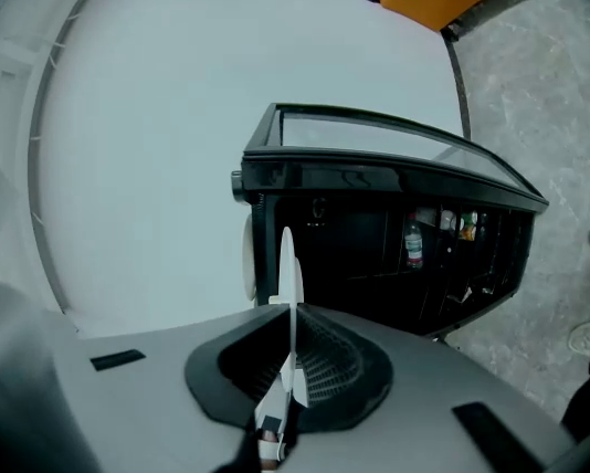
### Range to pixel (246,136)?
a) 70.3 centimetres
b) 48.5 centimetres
b

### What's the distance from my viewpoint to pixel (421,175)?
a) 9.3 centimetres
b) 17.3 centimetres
b

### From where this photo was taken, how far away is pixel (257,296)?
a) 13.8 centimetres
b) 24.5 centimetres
b

